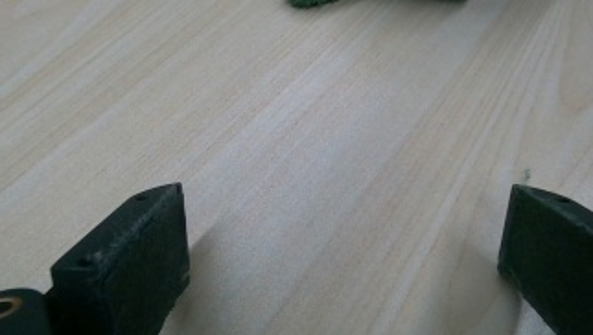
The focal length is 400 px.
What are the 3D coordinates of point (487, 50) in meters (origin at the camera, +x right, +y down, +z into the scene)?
(0.067, -0.041, 0.139)

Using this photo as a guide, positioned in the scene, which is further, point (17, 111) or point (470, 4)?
point (470, 4)

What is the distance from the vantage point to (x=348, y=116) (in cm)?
12.6

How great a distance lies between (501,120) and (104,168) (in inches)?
4.81

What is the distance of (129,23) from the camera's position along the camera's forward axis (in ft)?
0.49

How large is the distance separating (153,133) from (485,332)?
0.353 ft

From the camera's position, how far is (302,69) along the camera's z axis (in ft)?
0.45

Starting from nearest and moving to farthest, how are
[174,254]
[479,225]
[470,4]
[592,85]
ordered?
[174,254], [479,225], [592,85], [470,4]

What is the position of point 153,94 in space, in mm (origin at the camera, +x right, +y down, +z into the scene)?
(-46, -24, 133)

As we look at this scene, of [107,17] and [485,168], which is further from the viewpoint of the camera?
[107,17]

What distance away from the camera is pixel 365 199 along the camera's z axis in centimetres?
11.2

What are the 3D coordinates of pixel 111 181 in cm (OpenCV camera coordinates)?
(-5.3, 0.4, 11.7)

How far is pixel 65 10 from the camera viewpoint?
15.5cm

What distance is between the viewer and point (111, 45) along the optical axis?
145mm

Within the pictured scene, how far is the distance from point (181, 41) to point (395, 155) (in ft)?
0.28

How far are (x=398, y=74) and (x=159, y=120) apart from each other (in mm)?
79

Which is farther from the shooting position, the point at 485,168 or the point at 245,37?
the point at 245,37

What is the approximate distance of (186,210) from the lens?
111 millimetres

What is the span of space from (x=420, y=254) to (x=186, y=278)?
5.9cm

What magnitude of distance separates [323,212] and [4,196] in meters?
0.09

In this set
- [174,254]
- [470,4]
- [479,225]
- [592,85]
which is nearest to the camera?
[174,254]

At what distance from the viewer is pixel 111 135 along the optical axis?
125 mm

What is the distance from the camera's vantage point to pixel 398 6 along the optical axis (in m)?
0.15
